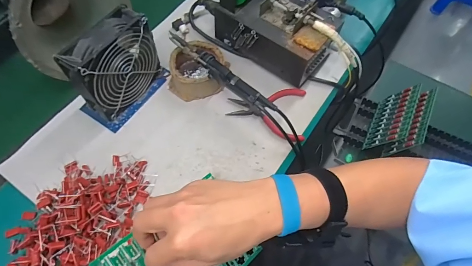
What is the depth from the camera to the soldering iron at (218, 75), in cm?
43.2
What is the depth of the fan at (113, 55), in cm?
42.0
